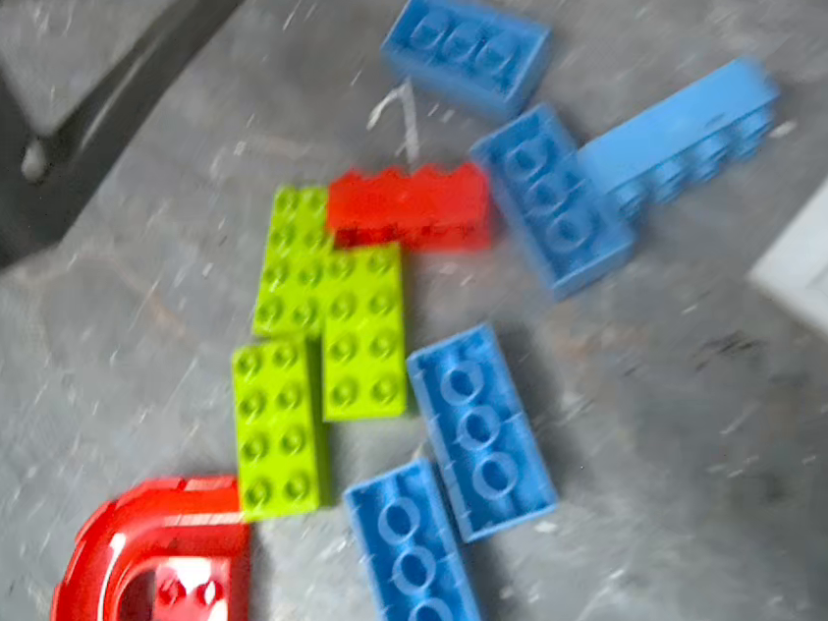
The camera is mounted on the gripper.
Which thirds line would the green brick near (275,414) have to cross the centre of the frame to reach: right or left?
right
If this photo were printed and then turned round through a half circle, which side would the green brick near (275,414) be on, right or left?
right
